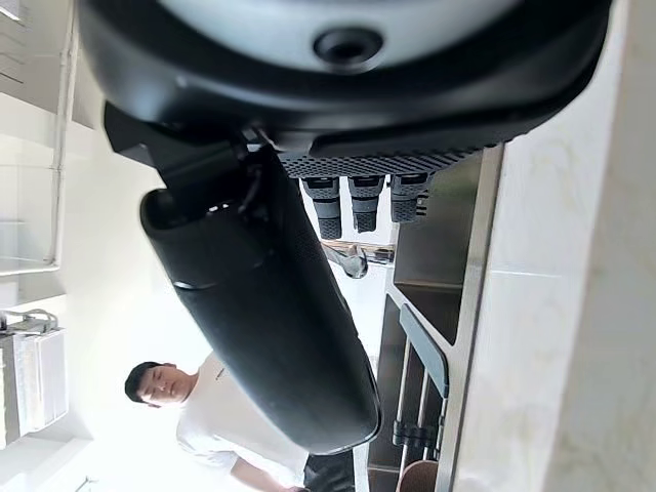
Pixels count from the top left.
What's the range from the camera to the point at [515, 342]?
A: 0.094m B: 0.187m
B
From this vantage point, how far off is the point at [409, 321]?
A: 0.583m B: 0.402m
B
Could you estimate how far the point at [517, 281] is from the camera?
A: 0.191m B: 0.411m
A
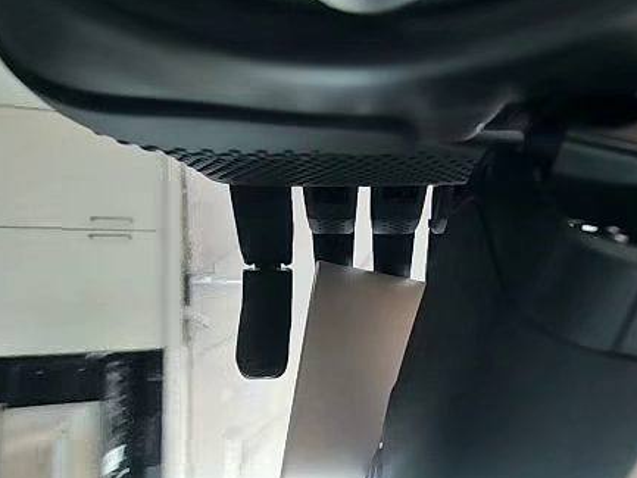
What's the range from the camera to the point at [183, 133]?
A: 0.019m B: 0.068m C: 0.036m
B
From this vantage point, how far off is the point at [324, 50]?
A: 0.025m B: 0.012m C: 0.053m
C
Could you estimate how far the point at [562, 472] is from the camera?
A: 0.064m B: 0.032m C: 0.090m D: 0.045m
A
